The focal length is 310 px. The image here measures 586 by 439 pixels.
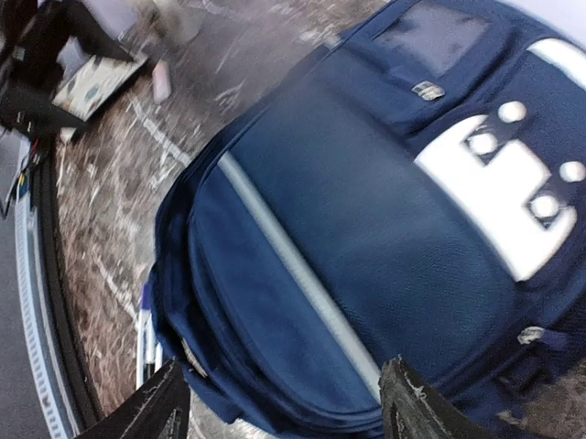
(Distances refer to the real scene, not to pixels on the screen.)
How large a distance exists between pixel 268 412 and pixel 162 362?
14.6cm

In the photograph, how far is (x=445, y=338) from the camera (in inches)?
6.21

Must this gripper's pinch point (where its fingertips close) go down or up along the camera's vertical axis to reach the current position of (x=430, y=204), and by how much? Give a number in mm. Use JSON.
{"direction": "up", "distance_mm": 62}

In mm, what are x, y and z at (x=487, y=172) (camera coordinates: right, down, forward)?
(134, -31, 176)

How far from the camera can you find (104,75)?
0.493 m

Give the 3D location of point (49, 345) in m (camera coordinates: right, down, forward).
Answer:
(-0.317, 0.169, 0.319)

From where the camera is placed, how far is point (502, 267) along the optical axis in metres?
0.155

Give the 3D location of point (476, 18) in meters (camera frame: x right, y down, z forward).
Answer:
(0.172, -0.181, 0.204)

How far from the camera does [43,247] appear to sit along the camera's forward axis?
0.383 meters

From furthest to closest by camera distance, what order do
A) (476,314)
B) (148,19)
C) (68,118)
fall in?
(148,19) > (68,118) > (476,314)

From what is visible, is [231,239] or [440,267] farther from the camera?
[231,239]

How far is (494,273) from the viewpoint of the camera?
0.153 meters

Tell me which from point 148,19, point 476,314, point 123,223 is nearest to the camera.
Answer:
point 476,314

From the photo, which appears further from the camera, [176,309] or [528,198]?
[176,309]

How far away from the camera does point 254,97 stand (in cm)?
37.6

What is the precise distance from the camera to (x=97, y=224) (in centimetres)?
36.8

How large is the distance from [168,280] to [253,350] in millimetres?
90

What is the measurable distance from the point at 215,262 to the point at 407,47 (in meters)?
0.240

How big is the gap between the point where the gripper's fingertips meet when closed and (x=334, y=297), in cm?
10.3

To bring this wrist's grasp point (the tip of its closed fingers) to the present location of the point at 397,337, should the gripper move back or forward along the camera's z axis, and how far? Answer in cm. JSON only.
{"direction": "forward", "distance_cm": 7.6}

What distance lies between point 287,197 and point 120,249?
23.6 cm

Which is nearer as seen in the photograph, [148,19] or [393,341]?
[393,341]

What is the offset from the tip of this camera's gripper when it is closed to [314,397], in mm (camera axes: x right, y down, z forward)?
(18, 60, 82)

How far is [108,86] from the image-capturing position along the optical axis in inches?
18.47

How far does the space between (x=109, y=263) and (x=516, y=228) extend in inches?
15.96

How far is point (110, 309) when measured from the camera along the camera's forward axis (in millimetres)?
317

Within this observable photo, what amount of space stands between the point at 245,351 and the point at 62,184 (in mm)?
428
